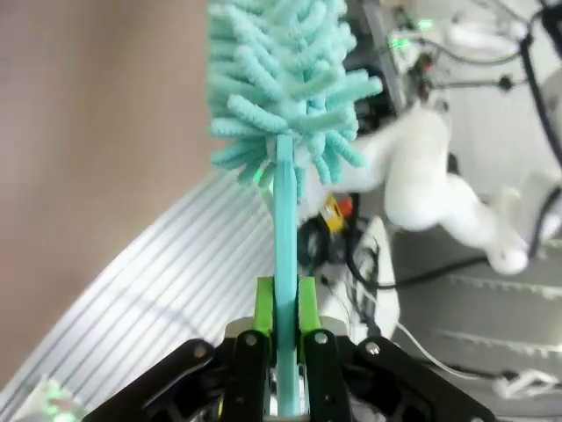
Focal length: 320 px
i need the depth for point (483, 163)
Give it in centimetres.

Roughly 305.2 centimetres

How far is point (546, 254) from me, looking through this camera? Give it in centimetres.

Roughly 237.2 centimetres

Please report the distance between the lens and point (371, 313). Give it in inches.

Roughly 39.7 inches

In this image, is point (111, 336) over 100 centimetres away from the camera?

No

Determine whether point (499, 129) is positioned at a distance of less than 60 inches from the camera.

No

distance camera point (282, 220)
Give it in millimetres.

Roughly 133 millimetres

